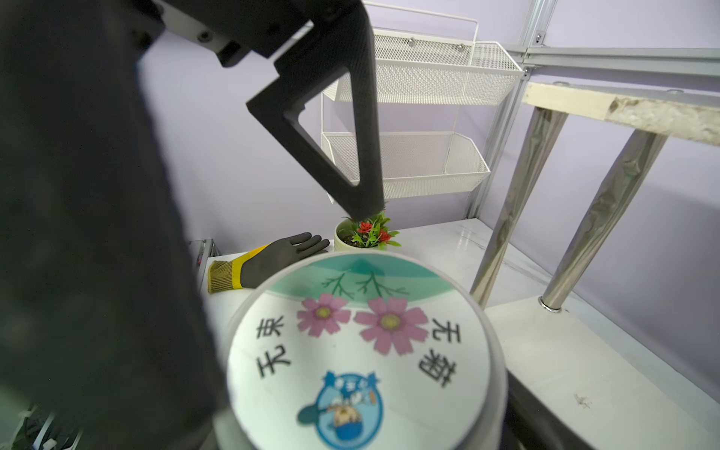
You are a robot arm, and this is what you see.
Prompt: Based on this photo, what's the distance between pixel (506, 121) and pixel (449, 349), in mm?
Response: 730mm

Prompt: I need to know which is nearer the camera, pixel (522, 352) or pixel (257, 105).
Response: pixel (257, 105)

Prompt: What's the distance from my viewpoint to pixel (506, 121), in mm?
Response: 643mm

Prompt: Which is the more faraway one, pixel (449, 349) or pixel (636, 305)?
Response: pixel (636, 305)

